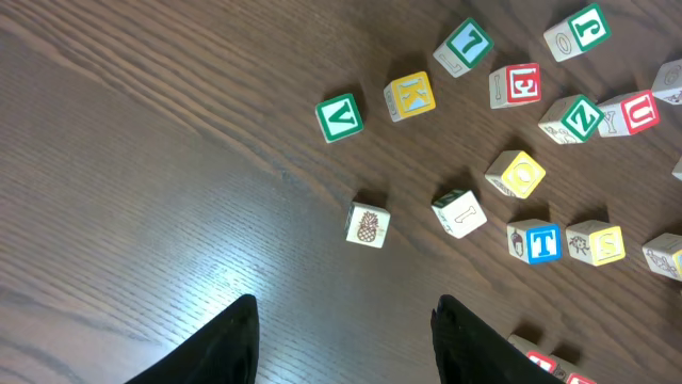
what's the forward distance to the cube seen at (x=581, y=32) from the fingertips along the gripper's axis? 9.4 inches.
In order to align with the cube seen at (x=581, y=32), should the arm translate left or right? Right.
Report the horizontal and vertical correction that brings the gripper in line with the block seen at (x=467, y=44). Right by 3.9 inches / up by 2.3 inches.
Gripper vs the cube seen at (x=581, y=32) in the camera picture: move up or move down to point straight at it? Up.
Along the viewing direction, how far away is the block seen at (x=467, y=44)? 10.7 inches.
